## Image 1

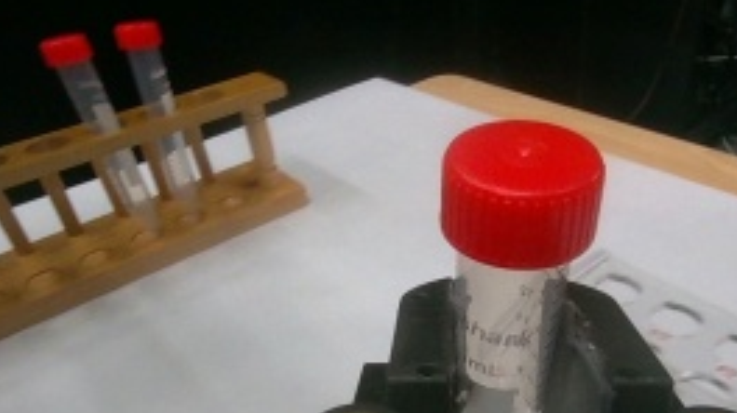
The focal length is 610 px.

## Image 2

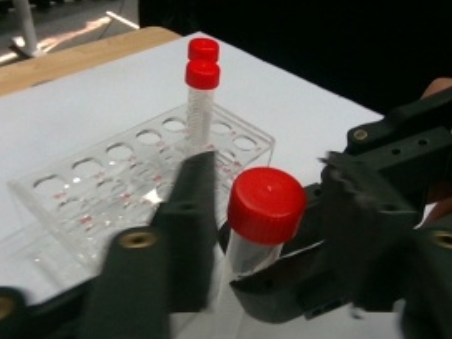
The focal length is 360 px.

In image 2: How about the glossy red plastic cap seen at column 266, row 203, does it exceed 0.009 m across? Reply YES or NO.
YES.
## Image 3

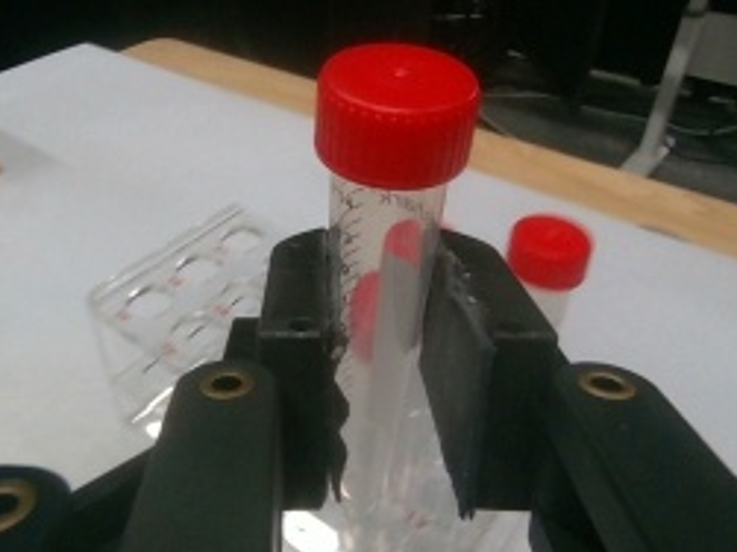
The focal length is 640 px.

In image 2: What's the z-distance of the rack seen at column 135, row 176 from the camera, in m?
Depth: 0.221 m.
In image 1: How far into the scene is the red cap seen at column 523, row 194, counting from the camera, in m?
It's roughly 0.058 m from the lens.
